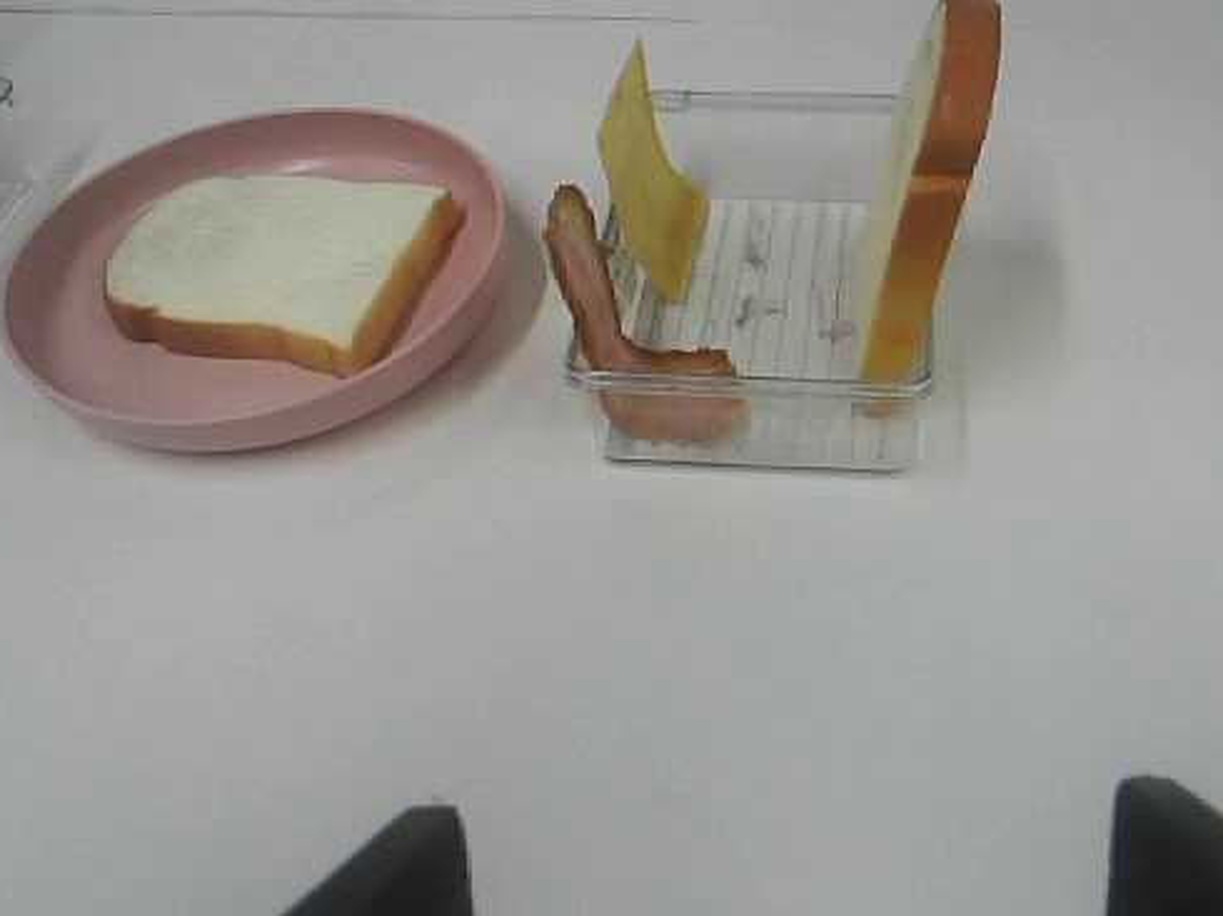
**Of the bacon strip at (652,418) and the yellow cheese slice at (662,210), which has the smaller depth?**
The bacon strip is nearer.

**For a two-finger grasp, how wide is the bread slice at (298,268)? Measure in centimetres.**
The bread slice at (298,268): about 13.0 cm.

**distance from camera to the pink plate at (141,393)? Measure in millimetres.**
That's 503 mm.

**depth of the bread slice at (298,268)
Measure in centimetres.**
That's 51.8 cm.

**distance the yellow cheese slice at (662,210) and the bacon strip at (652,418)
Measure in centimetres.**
The distance is about 12.5 cm.

